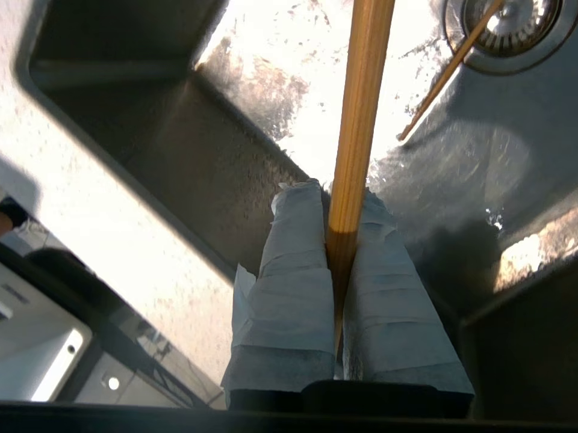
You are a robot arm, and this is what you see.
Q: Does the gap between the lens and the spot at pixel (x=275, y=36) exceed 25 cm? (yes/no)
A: Yes
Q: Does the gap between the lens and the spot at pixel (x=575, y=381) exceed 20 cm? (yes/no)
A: Yes
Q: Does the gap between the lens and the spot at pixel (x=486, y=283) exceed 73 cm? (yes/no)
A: No
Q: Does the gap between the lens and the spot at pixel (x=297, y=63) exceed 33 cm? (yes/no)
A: Yes
